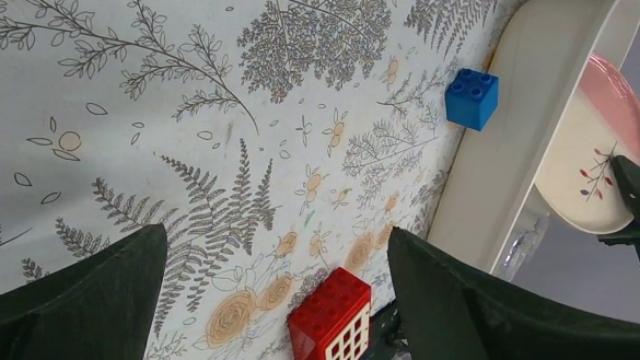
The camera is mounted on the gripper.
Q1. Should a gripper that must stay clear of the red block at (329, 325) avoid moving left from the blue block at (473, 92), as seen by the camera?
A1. Yes

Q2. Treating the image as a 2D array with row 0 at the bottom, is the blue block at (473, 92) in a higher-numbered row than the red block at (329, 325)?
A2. Yes

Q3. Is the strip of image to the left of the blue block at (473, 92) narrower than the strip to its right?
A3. No

